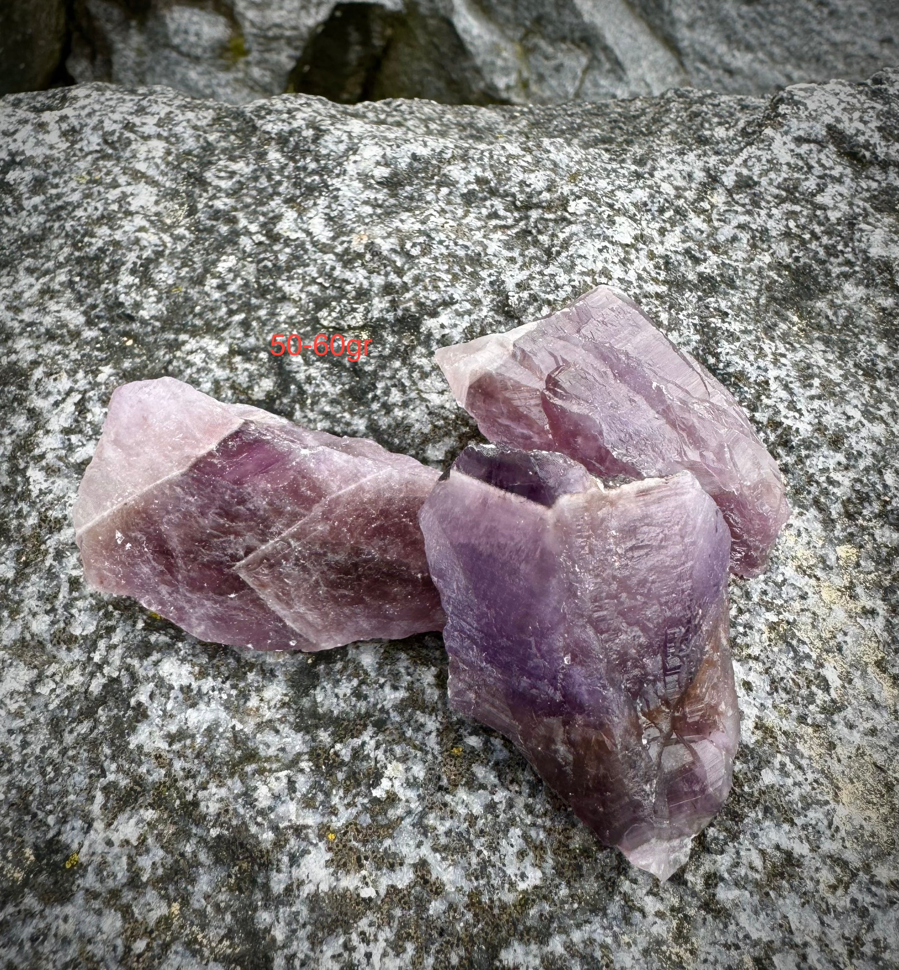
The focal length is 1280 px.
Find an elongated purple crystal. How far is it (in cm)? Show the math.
Location: (594, 637)
Edge pixels: (492, 445), (686, 856)
Apparent size = sqrt((686 - 492)^2 + (856 - 445)^2) = 454 px
True size ≈ 5.6 cm
Depth = focal length * true size / apparent size = 1280 * 5.6 / 454 = 15.8 cm
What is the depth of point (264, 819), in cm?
16.5
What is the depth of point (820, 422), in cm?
20.2
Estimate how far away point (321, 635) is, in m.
0.172
